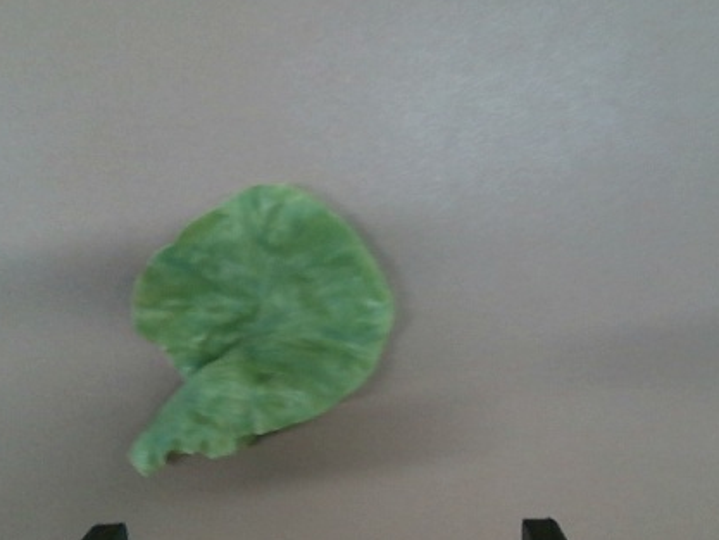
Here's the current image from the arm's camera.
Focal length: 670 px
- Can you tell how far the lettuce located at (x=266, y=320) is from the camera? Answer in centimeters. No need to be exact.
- 30 centimeters
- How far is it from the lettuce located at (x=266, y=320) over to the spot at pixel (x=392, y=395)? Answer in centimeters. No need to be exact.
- 7 centimeters
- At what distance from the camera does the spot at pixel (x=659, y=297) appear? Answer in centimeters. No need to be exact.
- 30 centimeters
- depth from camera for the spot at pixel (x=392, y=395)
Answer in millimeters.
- 308 millimeters
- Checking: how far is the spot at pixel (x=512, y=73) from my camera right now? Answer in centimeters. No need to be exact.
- 29 centimeters
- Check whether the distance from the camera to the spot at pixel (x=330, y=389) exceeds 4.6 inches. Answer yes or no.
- yes
